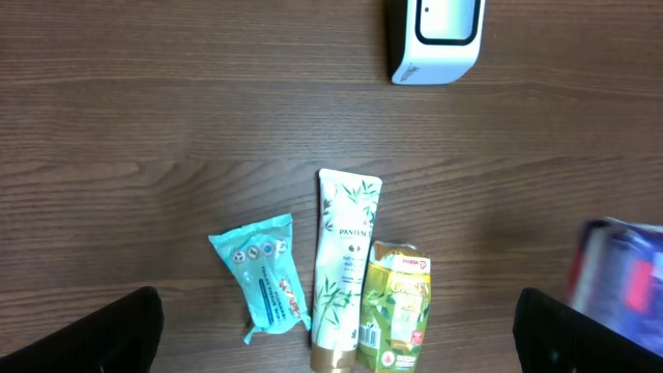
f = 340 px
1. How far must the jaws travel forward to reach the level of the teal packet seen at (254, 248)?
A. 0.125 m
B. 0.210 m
B.
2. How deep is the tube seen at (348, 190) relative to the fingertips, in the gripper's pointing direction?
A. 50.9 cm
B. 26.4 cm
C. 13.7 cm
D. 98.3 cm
B.
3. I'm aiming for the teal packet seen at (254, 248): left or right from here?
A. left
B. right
A.
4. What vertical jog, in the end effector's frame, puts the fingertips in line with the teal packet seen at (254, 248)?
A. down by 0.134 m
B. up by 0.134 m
A.
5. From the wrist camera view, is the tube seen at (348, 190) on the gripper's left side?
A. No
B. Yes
A.
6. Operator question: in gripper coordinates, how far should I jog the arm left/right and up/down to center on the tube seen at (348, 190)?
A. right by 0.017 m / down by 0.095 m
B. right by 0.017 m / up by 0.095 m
A.
